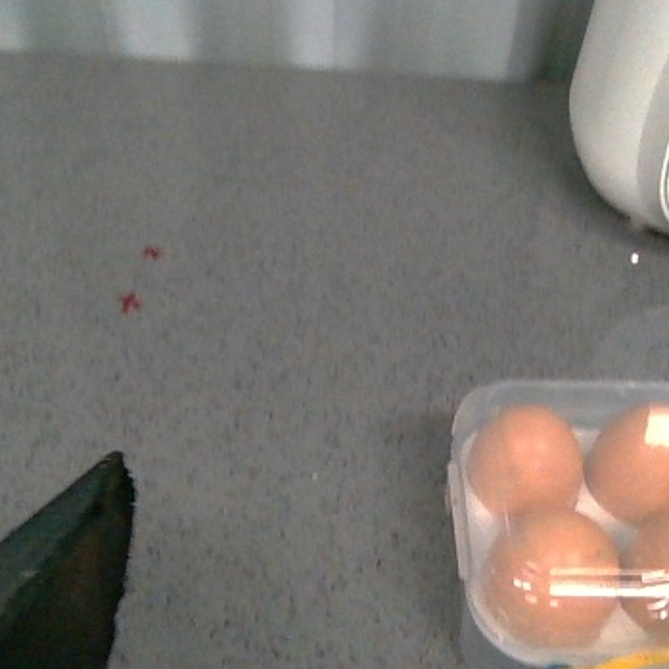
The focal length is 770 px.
The gripper is lined up with the egg @ x=549, y=568 once it moves 5.5 cm to the right and 11.3 cm down.
The range from the camera to the egg @ x=549, y=568 is 23.3 cm.
